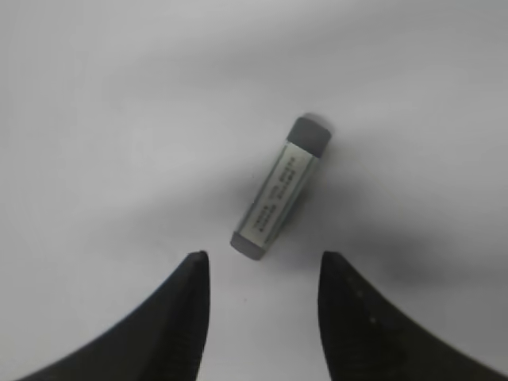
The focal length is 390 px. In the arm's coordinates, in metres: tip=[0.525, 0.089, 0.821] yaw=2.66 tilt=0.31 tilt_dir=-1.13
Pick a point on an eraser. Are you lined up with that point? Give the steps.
Eraser: at (281, 186)
Spot straight below the gripper: (289, 239)
Error right in the picture ≈ -0.002 m
Error up in the picture ≈ 0.025 m
Picture right, in the arm's axes = (cos(yaw), sin(yaw)) = (cos(2.66), sin(2.66)) = (-0.886, 0.463)
Picture up, in the arm's axes = (-sin(yaw), cos(yaw)) = (-0.463, -0.886)
Move = error right × picture right + error up × picture up = -0.002 × (-0.886, 0.463) + 0.025 × (-0.463, -0.886) = (-0.010, -0.023) m
New position = tip + move = (0.525, 0.089) + (-0.010, -0.023) = (0.515, 0.066) m
Distance to move = √((-0.010)² + (-0.023)²) = 0.025 m
Lined up (within 0.02 m)? 0.025 ≥ 0.02, so no
